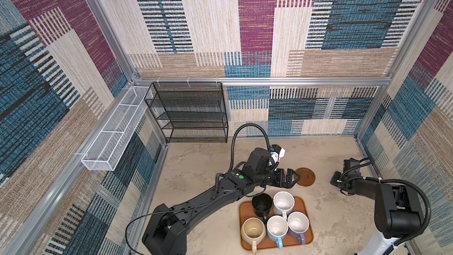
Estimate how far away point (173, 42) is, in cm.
83.0
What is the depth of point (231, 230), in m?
0.885
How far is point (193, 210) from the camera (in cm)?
47.8
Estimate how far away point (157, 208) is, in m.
0.465
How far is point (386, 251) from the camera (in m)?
0.558
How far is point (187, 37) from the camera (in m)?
0.815
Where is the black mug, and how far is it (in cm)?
(262, 202), 89.6 cm
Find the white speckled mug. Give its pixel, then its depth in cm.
(284, 201), 92.8 cm
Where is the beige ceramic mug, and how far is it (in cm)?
(253, 229), 86.6 cm
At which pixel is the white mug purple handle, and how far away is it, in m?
(298, 222), 0.866 m
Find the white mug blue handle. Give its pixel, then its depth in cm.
(277, 225), 83.3 cm
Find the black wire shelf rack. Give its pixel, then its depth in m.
(185, 112), 1.115 m
